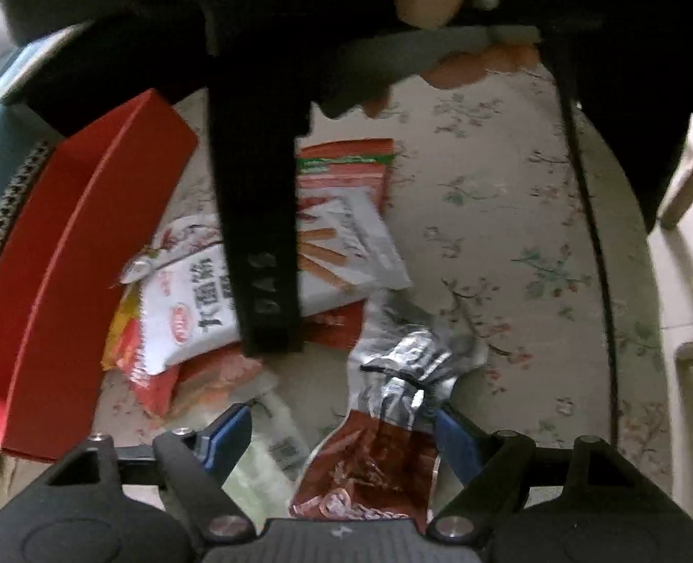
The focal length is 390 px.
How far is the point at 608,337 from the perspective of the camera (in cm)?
15.6

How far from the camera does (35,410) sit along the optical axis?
174 millimetres

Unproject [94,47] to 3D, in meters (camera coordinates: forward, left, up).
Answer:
(0.273, 0.250, 0.248)

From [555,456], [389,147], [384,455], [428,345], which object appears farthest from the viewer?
[389,147]

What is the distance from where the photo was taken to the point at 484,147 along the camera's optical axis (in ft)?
0.729

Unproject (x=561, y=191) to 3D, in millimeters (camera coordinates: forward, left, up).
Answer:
(196, -125, 56)

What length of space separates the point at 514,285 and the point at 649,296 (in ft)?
0.263

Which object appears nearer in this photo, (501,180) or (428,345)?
(428,345)

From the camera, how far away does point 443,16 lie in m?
0.085

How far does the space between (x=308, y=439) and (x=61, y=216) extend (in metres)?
0.373

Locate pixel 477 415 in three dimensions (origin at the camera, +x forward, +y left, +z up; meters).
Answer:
(0.159, -0.060, -0.059)

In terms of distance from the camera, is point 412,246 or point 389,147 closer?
point 412,246

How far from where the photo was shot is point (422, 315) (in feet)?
0.573

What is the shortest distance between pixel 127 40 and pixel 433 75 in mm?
341

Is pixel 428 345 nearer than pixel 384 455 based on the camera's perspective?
No

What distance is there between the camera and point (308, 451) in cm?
16.9

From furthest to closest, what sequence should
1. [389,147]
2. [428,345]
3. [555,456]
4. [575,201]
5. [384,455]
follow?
[389,147] → [575,201] → [428,345] → [384,455] → [555,456]

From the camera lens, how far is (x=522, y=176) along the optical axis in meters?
0.206

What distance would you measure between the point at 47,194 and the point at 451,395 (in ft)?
1.414

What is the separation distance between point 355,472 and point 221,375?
84mm

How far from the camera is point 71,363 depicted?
0.669ft

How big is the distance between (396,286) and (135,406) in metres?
0.178

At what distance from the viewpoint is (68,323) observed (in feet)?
0.669
